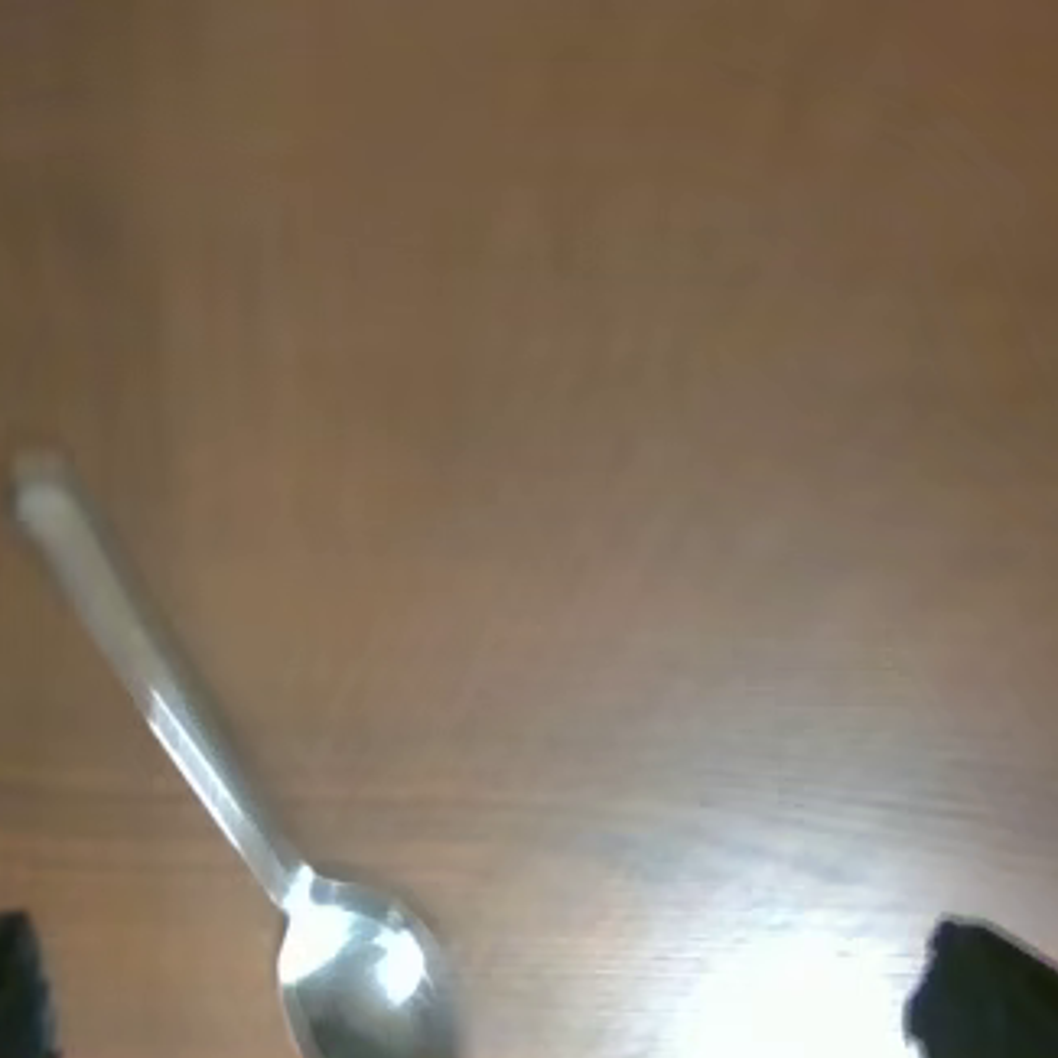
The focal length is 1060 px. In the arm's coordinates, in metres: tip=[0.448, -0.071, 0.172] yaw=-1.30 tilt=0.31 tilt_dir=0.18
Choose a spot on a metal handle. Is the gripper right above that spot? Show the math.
Metal handle: at (53, 515)
Where the gripper would land: (465, 641)
Gap right in the image ≈ -0.100 m
Gap up in the image ≈ 0.032 m
Image right, in the arm's axes = (cos(yaw), sin(yaw)) = (cos(-1.30), sin(-1.30)) = (0.267, -0.964)
Image up, in the arm's axes = (-sin(yaw), cos(yaw)) = (0.964, 0.267)
Move = gap right · image right + gap up · image up = -0.100 · (0.267, -0.964) + 0.032 · (0.964, 0.267) = (0.004, 0.105) m
Goal = tip + move = (0.448, -0.071) + (0.004, 0.105) = (0.452, 0.034) m
Distance to move = √(0.004² + 0.105²) = 0.105 m
Lined up (within 0.02 m)? 0.105 ≥ 0.02, so no
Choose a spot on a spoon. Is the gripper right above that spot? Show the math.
Spoon: at (366, 978)
Where the gripper would land: (465, 641)
Gap right in the image ≈ -0.026 m
Gap up in the image ≈ -0.093 m
Image right, in the arm's axes = (cos(yaw), sin(yaw)) = (cos(-1.30), sin(-1.30)) = (0.267, -0.964)
Image up, in the arm's axes = (-sin(yaw), cos(yaw)) = (0.964, 0.267)
Move = gap right · image right + gap up · image up = -0.026 · (0.267, -0.964) + (-0.093) · (0.964, 0.267) = (-0.097, 0.000) m
Goal = tip + move = (0.448, -0.071) + (-0.097, 0.000) = (0.351, -0.071) m
Distance to move = √((-0.097)² + 0.000²) = 0.097 m
Lined up (within 0.02 m)? 0.097 ≥ 0.02, so no
